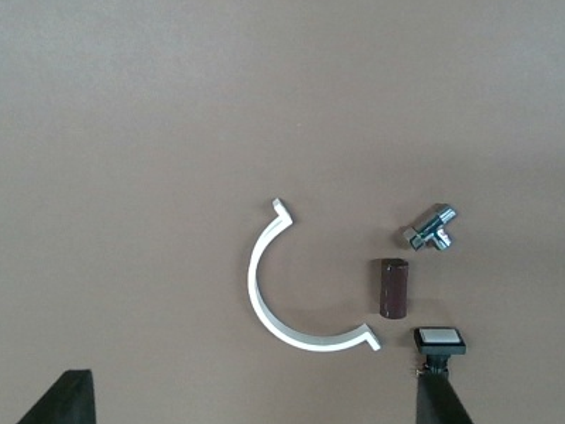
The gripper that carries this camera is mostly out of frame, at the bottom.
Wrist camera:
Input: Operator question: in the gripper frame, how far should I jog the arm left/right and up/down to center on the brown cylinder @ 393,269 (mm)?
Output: right by 120; down by 52
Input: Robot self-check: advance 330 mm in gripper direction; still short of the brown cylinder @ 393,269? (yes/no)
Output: Yes.
